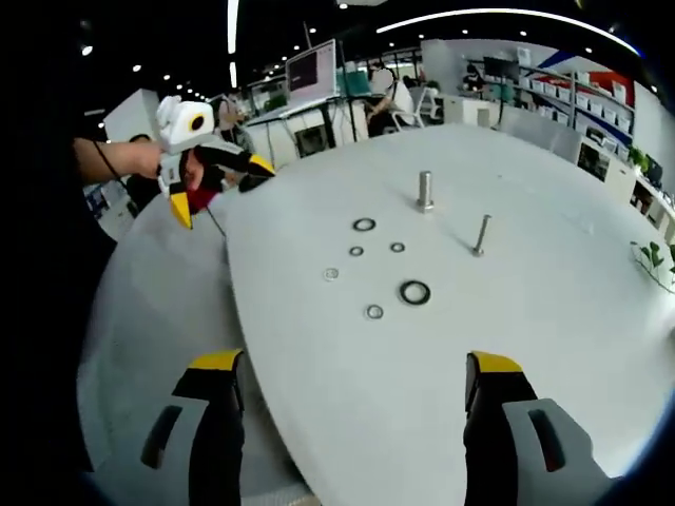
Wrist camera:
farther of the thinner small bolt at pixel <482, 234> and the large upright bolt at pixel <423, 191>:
The large upright bolt
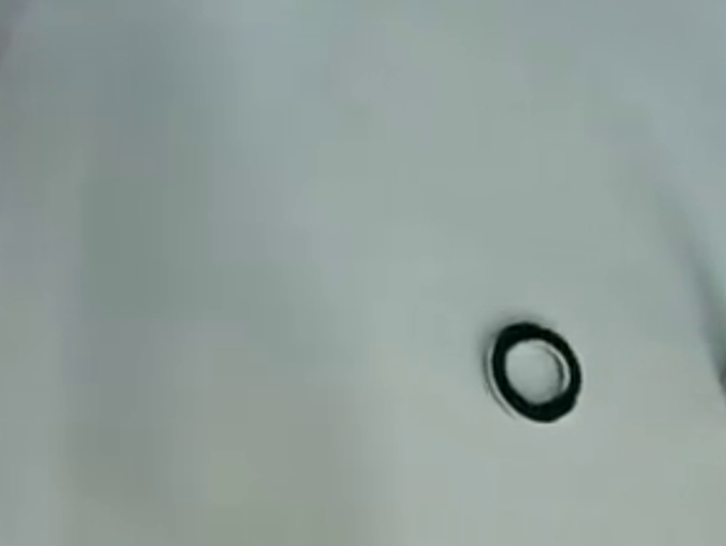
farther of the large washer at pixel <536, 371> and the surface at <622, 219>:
The surface at <622, 219>
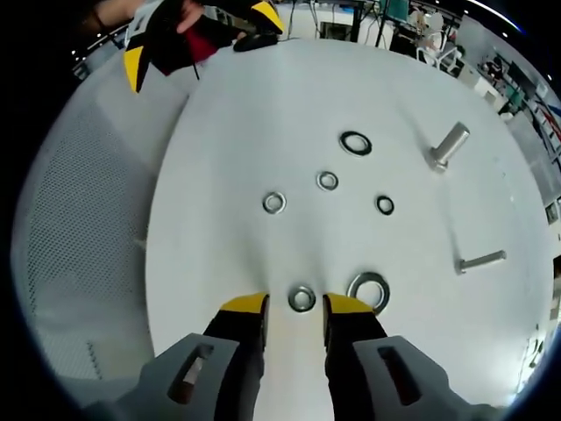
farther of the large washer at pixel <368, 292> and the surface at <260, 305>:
The large washer at pixel <368, 292>
